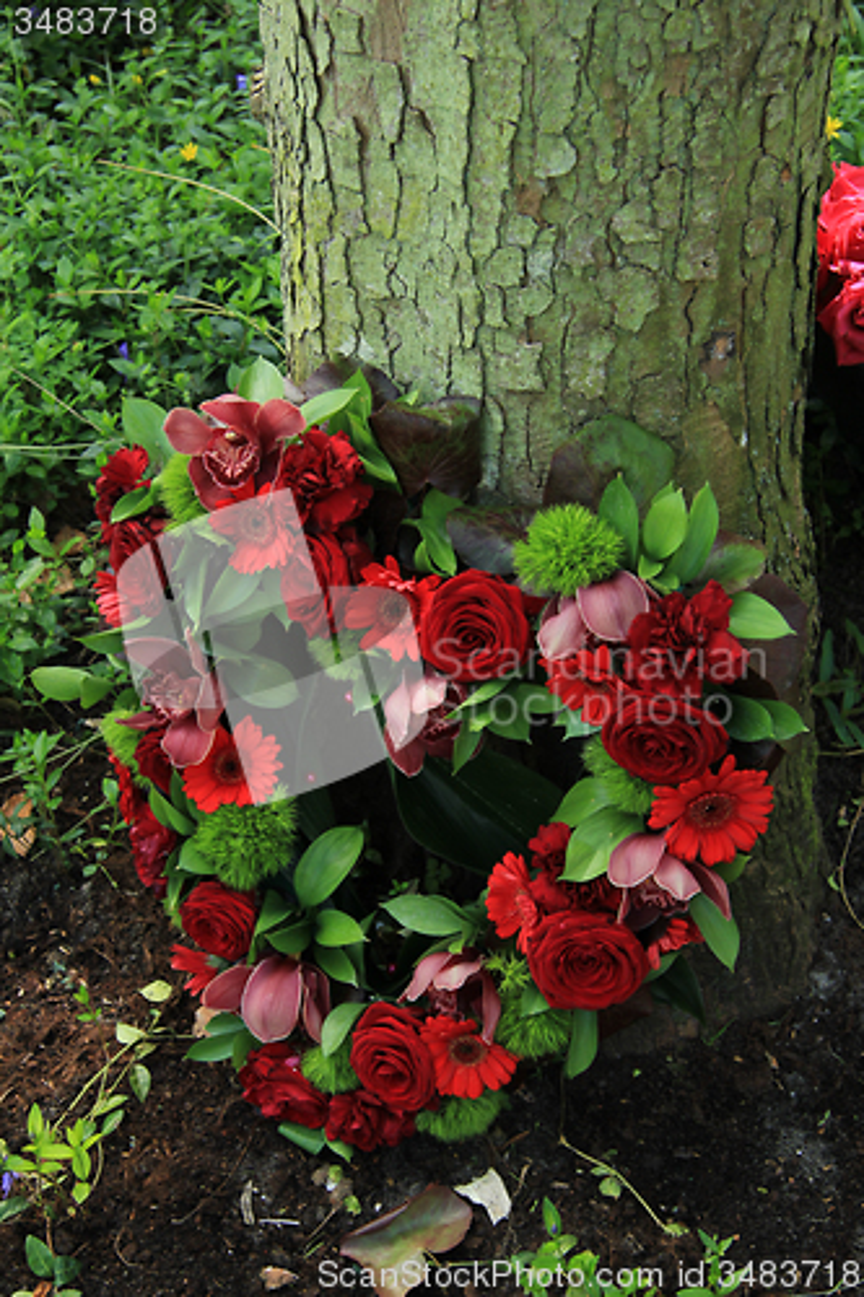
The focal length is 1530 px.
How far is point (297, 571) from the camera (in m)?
0.882
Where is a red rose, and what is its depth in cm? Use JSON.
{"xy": [585, 961], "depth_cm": 86.6}
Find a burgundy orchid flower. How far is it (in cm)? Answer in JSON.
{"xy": [232, 444], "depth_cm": 88.0}
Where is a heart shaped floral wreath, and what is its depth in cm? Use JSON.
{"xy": [426, 743], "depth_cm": 89.8}
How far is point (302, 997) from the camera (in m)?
0.946
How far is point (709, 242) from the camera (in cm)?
85.6
